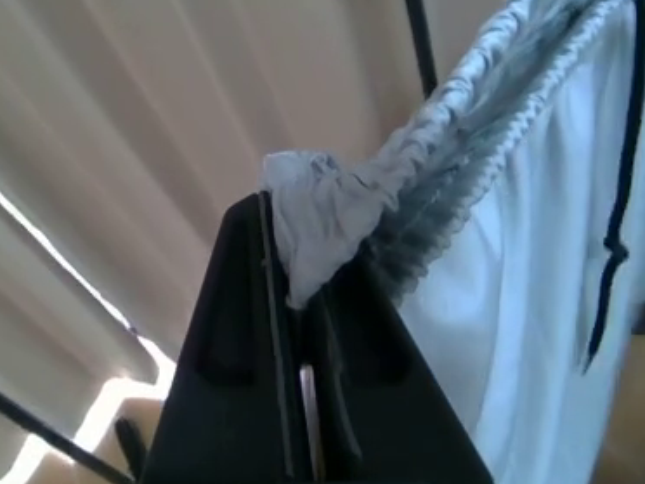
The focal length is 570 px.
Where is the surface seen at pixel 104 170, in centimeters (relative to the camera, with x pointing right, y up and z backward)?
(-35.9, 11.9, -91.0)

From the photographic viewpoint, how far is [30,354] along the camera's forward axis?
1.06 metres

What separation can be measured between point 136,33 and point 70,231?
34.5 centimetres

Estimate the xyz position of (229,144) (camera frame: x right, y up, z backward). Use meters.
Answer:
(-0.167, 0.174, -1.013)

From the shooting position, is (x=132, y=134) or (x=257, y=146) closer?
(x=132, y=134)

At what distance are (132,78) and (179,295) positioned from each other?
48.4 centimetres

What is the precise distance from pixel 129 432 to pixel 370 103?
0.84m

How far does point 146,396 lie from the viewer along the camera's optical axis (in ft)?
4.07

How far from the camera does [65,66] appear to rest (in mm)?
762

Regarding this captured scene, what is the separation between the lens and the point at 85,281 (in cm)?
99.5

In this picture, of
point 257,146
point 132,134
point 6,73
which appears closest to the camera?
point 6,73

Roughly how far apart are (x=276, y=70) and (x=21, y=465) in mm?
1015

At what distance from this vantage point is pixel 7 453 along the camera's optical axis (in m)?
1.18

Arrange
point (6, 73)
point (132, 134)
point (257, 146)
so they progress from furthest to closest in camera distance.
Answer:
point (257, 146) → point (132, 134) → point (6, 73)

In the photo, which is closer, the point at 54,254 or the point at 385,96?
the point at 54,254

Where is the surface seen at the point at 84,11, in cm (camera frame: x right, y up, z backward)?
(-34.1, 33.2, -78.1)

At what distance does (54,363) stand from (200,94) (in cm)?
62.6

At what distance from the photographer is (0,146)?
786 mm

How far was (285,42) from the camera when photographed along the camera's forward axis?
97.9 centimetres

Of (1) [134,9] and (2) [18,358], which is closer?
(1) [134,9]

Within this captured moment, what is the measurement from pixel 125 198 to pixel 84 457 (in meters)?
0.43

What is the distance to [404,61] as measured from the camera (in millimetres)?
1139

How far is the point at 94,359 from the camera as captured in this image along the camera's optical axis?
3.805ft
